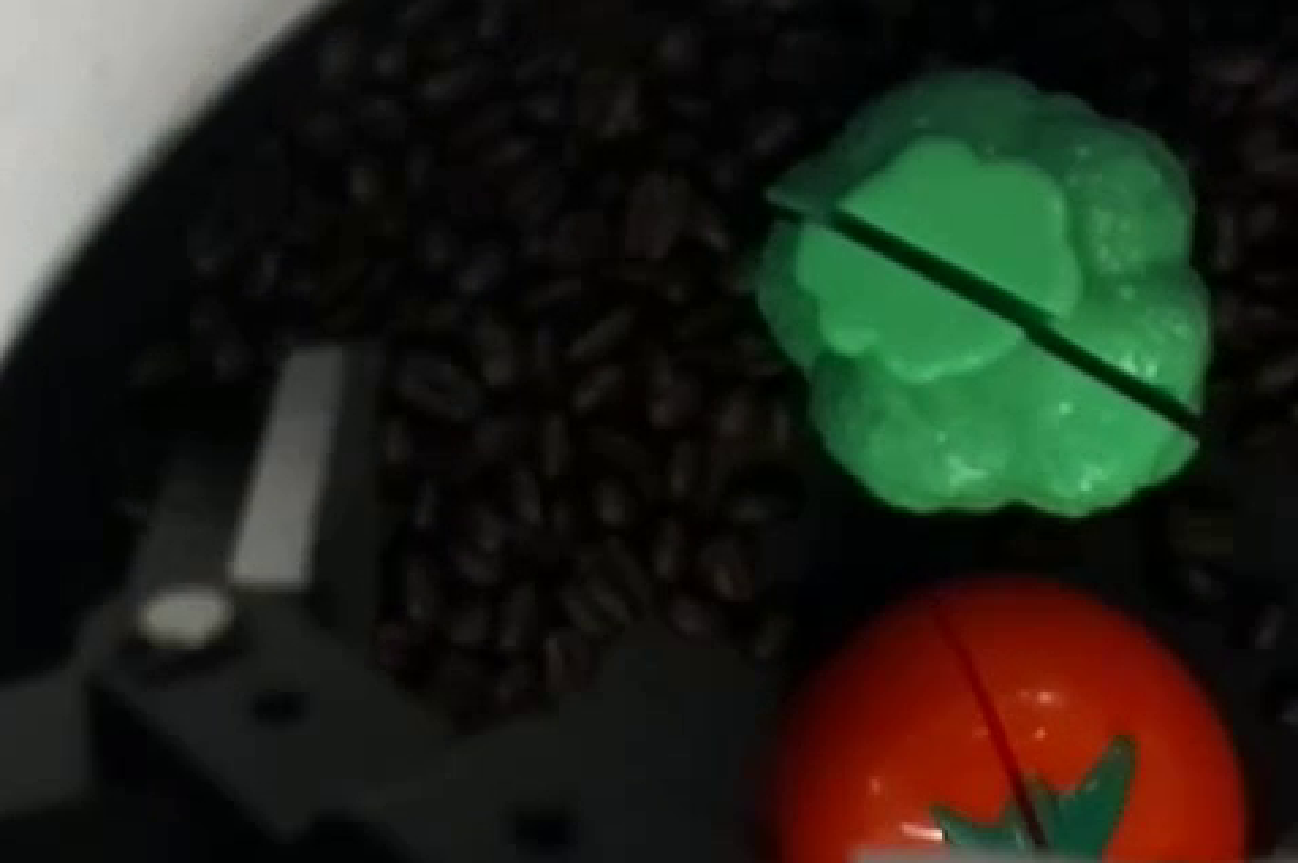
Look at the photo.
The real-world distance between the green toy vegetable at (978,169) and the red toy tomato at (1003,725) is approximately 0.077 m.
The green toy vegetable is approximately 0.054 m in width.
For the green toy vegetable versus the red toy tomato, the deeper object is the red toy tomato.
